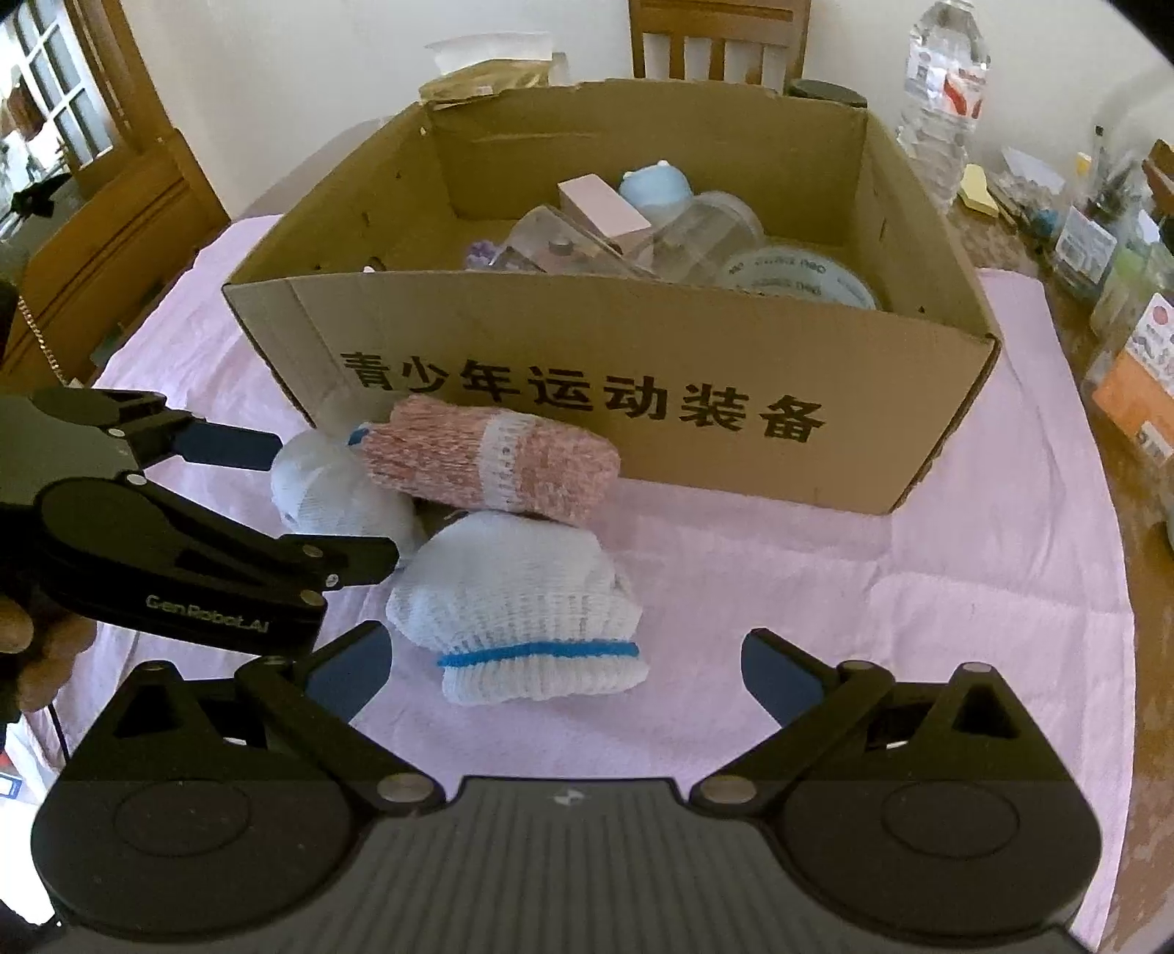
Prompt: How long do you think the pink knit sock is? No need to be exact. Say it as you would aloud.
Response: Eighty-six millimetres.

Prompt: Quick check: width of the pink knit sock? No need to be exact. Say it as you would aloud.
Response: Thirty-three millimetres.

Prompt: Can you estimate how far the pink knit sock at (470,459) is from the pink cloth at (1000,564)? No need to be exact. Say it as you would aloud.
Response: Two hundred twenty-nine millimetres.

